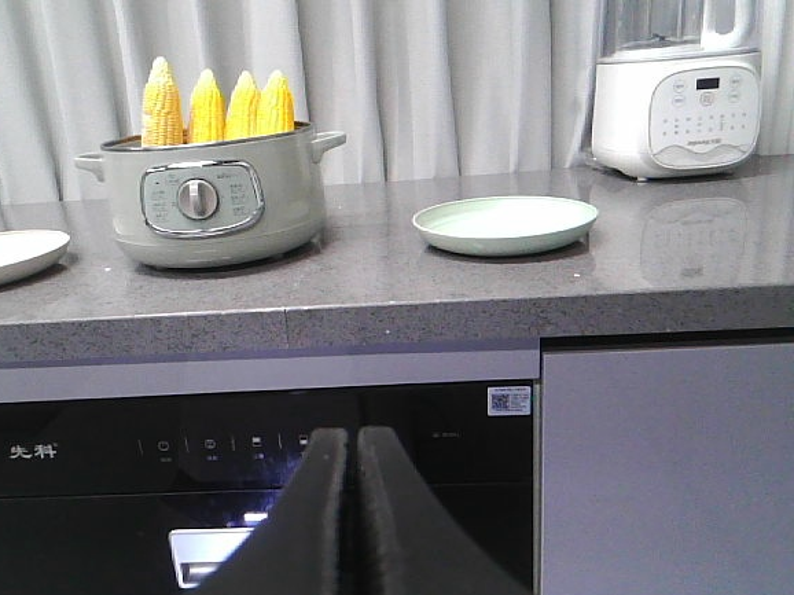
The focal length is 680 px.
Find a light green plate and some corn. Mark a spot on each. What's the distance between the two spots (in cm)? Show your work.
Light green plate: pixel (486, 226), depth ≈ 79.9 cm
Corn: pixel (160, 110), depth ≈ 80.1 cm
Offset in the image plane ≈ 40.5 cm
Depth offset = 80.1 - 79.9 = 0.2 cm
Straight-line distance = √(offset in the image plane² + depth offset²) = √(40.5² + 0.2²) = 40.5 cm
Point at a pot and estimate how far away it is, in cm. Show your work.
Location: (231, 202)
Edge pixels: (209, 144), (219, 264)
Size in pixels = √((219 - 209)² + (264 - 144)²) = 120 px
Real size ≈ 12.2 cm
Distance from the camera = focal length × real size / size in pixels = 680 × 12.2 / 120 = 69.1 cm
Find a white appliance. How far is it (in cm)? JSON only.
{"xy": [676, 110], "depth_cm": 93.4}
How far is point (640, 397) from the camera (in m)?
0.626
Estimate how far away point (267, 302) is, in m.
0.634
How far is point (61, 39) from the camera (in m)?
1.155
